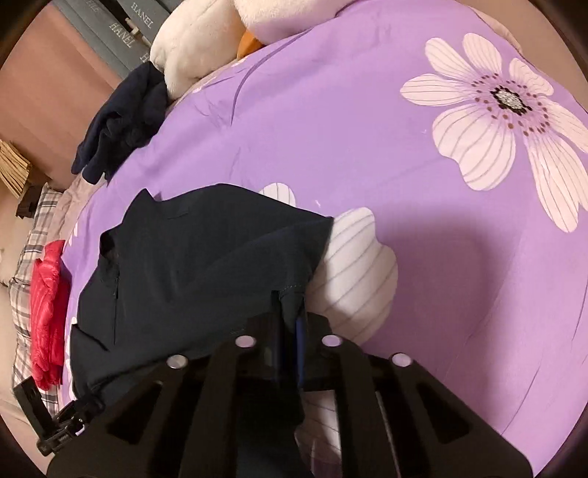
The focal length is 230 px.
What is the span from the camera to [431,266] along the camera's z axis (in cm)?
10.6

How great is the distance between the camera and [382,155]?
15.2 centimetres

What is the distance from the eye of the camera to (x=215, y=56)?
304 millimetres

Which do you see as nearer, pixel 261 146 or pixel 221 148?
pixel 261 146

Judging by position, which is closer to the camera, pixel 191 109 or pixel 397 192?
pixel 397 192

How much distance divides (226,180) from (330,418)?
226 millimetres

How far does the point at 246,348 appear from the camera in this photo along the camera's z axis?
0.07 metres

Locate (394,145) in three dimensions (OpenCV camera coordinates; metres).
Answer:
(0.079, -0.072, 0.150)

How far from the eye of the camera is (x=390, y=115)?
16.4cm

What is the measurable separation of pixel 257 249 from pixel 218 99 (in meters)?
0.25

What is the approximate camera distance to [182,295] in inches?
6.82

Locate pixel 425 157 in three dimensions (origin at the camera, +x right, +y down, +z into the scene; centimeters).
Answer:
(9.6, -5.8, 13.4)

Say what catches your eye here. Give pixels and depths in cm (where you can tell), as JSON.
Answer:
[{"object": "crumpled dark garment", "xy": [121, 121], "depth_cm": 26.0}, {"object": "red garment", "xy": [48, 313]}, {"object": "purple flowered bedspread", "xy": [368, 129], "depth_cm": 16.9}, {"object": "white plush toy", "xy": [199, 40]}]

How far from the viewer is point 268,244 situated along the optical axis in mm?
144

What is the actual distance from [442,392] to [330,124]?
0.21m

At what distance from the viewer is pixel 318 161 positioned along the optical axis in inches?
7.02

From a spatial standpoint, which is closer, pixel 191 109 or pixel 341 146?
pixel 341 146

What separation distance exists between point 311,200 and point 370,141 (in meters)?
0.07
